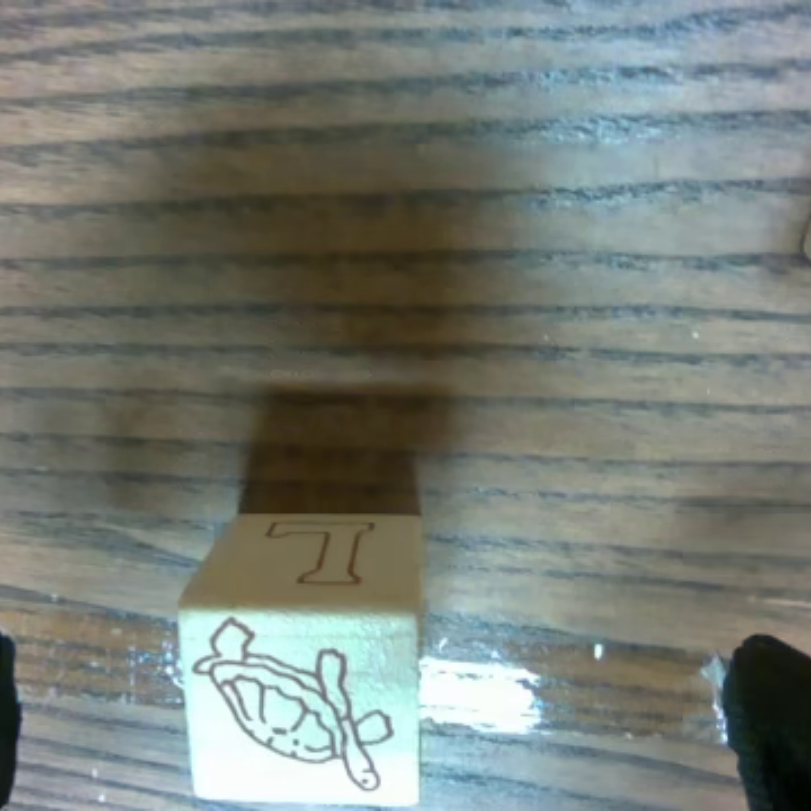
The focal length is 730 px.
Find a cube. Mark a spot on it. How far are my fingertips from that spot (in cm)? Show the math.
Where the fingertips would meet: at (386, 671), depth ~ 9.5 cm
Cube: at (300, 604), depth ~ 8.2 cm
Forward = object depth - fingertip depth = 8.2 - 9.5 = -1.3 cm
Right of the fingertips ~ -1.0 cm
Down from the fingertips ~ -1.2 cm
Straight-line distance = sqrt(forward**2 + right**2 + down**2) = sqrt((-1.3)**2 + (-1.0)**2 + (-1.2)**2) = 2.0 cm
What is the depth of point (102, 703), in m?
0.128
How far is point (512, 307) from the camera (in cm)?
10.7
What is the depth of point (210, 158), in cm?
10.4
